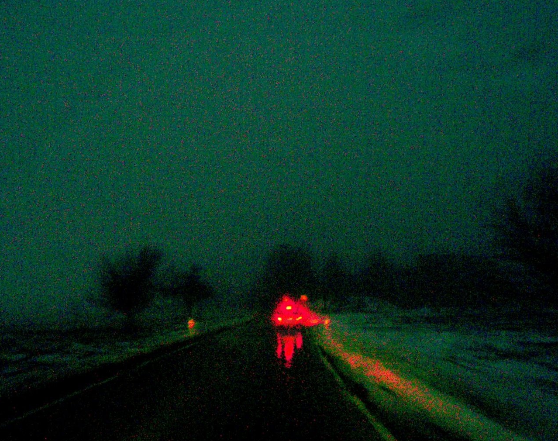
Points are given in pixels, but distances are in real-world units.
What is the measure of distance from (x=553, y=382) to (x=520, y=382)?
56cm

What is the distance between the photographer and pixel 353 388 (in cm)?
760

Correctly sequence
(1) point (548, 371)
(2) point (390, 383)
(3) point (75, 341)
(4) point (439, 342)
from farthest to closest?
(3) point (75, 341)
(4) point (439, 342)
(1) point (548, 371)
(2) point (390, 383)

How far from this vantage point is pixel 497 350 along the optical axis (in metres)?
13.0

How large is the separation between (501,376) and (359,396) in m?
3.75

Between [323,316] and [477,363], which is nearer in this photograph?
[477,363]

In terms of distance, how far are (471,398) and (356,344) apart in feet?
28.0

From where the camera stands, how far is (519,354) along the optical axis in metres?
11.9

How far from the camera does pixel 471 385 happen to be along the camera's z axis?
23.7 feet

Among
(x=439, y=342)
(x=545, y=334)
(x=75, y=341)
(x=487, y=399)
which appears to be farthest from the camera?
(x=75, y=341)

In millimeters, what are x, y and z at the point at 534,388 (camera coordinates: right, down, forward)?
(4548, 2996, 7505)

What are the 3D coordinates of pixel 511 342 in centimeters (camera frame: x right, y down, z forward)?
(849, 451, 1563)

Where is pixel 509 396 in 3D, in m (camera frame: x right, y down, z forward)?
(3.54, 2.69, 6.41)

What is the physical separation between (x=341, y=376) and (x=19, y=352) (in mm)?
14388

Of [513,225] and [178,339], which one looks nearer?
[513,225]

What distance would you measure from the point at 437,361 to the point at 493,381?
2626 millimetres

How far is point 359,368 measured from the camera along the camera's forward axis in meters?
10.2

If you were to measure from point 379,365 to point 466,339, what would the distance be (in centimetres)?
943

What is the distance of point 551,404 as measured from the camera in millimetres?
6313

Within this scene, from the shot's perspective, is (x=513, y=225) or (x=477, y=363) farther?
(x=513, y=225)

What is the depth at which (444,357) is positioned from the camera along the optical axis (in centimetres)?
1186

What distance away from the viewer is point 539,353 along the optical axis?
39.1 ft

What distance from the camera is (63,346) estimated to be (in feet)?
60.6
